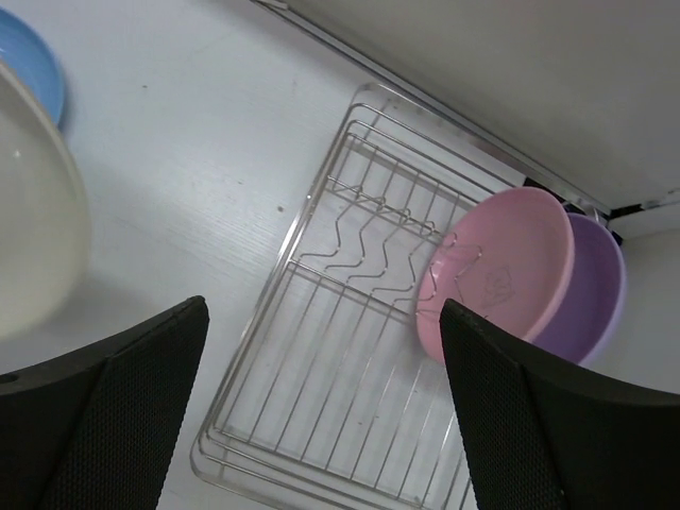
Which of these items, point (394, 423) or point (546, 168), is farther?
point (546, 168)

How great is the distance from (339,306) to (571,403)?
1.412 ft

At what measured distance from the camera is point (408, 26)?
1.568 feet

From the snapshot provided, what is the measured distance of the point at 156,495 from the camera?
11.0 cm

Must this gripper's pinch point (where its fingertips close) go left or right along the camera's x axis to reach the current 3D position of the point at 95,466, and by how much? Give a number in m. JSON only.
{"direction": "left", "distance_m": 0.043}

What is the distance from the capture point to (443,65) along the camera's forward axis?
0.509 meters

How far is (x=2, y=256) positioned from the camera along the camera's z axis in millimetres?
231

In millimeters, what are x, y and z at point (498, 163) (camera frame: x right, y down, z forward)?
(216, -134, 564)

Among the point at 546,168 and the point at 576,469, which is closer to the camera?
the point at 576,469

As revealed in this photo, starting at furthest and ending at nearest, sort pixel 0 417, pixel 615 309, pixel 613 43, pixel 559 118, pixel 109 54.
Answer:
1. pixel 559 118
2. pixel 109 54
3. pixel 613 43
4. pixel 615 309
5. pixel 0 417

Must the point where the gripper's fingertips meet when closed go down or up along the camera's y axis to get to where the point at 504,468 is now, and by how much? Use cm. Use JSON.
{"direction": "down", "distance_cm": 3.0}

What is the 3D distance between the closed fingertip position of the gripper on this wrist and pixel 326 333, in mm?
343

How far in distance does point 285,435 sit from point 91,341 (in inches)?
9.00

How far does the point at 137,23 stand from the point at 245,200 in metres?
0.240

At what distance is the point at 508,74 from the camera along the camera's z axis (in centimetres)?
47.6

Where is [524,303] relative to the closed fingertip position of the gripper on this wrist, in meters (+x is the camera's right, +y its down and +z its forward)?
(0.174, 0.022, 0.227)

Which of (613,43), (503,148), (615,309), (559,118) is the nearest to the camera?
(615,309)

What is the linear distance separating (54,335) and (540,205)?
0.501m

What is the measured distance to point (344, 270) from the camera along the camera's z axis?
499mm

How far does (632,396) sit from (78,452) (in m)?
0.096

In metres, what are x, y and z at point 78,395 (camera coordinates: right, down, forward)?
(-0.049, 0.025, 0.076)

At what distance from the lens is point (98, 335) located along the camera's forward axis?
43.2cm

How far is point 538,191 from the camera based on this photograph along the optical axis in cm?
39.8

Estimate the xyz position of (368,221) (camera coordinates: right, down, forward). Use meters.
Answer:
(0.034, -0.049, 0.512)

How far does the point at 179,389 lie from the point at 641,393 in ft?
0.373

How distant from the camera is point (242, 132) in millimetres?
491

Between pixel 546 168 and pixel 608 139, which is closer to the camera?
pixel 608 139
